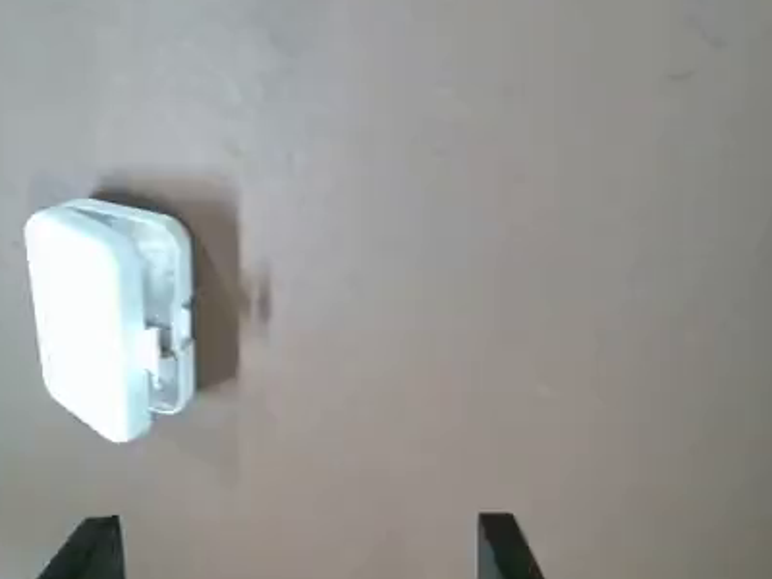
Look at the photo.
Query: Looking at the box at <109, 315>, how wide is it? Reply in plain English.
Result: It's about 3.0 inches across.
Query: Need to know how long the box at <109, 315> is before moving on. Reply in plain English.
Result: close to 4.7 inches
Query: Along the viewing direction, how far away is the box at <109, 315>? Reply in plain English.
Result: Roughly 13.6 inches from the viewpoint.
